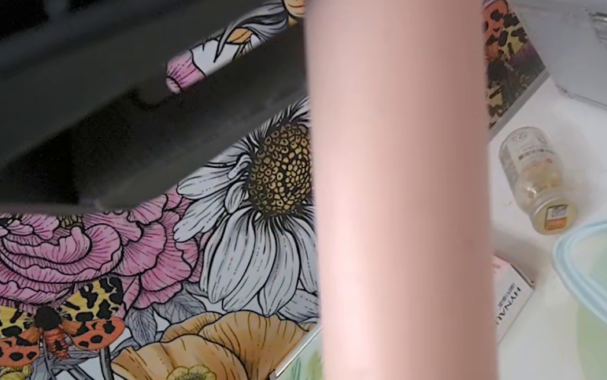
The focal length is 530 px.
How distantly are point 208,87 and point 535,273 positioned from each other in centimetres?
40.4

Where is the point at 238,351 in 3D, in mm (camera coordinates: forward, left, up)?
(676, 76, -191)

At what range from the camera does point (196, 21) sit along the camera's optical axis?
0.070 meters

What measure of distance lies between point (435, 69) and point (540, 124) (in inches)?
20.20

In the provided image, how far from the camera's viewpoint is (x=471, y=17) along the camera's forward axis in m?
0.066

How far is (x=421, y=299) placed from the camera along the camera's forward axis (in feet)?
0.207

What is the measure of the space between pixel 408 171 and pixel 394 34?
15mm

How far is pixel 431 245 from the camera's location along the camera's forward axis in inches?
2.49

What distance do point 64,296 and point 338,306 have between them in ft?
1.923

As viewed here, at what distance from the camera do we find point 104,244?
0.582 meters

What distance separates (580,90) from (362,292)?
1.639ft

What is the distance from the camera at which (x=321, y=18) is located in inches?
2.73

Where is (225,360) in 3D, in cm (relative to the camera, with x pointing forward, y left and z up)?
(67.7, 9.1, -20.2)

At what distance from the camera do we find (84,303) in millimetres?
601

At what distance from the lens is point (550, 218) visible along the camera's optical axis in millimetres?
429

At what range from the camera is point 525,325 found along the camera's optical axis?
408 mm

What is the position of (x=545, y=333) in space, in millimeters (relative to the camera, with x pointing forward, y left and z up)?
(390, -195, -108)

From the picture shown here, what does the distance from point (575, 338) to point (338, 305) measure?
377 millimetres
